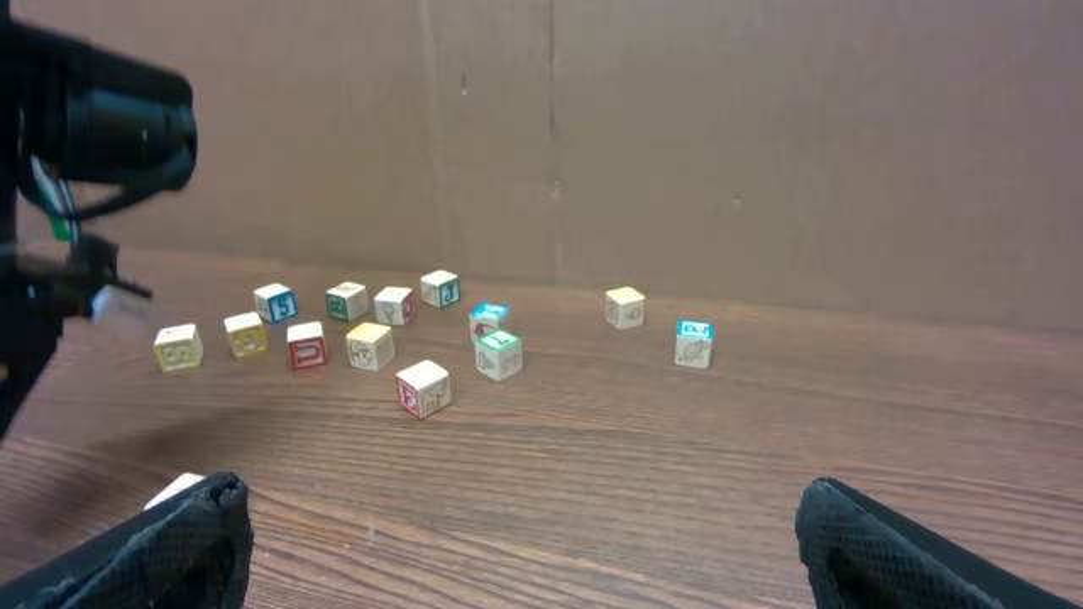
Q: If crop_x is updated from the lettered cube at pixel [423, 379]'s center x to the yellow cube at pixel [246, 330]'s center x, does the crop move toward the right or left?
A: left
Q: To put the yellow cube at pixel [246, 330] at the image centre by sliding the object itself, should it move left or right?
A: right
